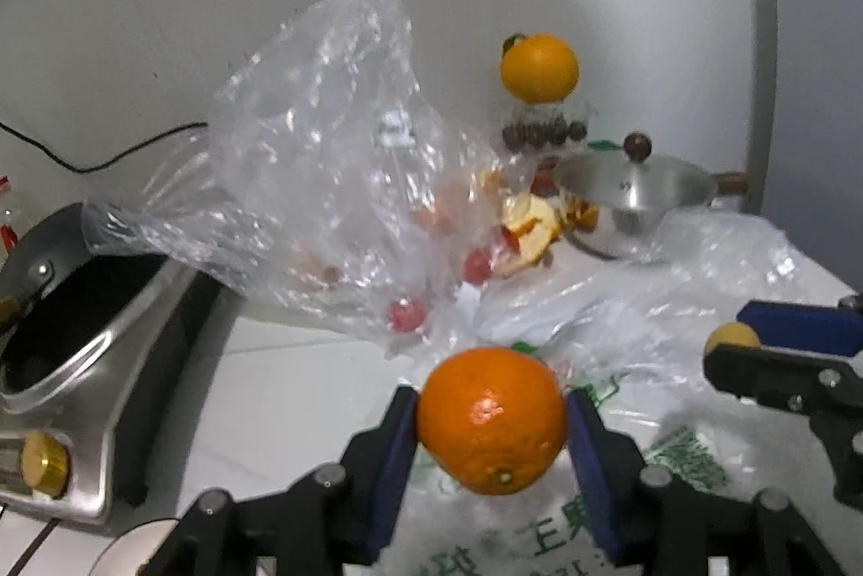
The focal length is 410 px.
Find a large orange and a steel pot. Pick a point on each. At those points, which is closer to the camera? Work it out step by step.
Large orange: at (490, 406), depth ≈ 10.0 cm
Steel pot: at (615, 198), depth ≈ 33.8 cm
Compare the depths: 10.0 < 33.8
Answer: large orange
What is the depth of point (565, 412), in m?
0.112
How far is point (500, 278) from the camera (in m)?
0.338
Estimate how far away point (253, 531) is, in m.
0.061
